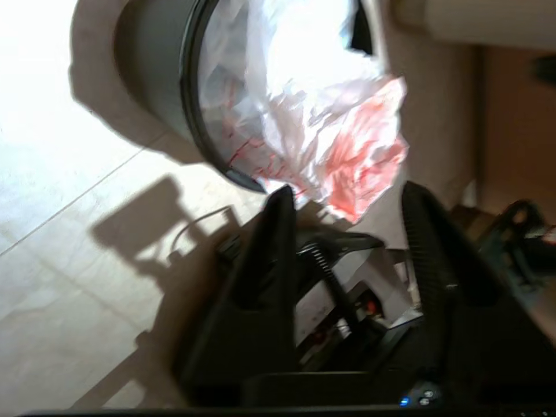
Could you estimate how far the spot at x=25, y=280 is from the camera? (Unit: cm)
Around 56.5 centimetres.
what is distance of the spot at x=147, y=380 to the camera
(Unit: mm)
It's about 766 millimetres away.
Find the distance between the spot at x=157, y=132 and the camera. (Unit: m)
That's 0.604 metres.
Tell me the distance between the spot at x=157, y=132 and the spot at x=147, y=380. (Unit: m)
About 0.492 metres, straight-line.
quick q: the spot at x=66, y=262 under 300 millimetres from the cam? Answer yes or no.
No.
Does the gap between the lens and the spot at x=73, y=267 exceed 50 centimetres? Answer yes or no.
Yes.
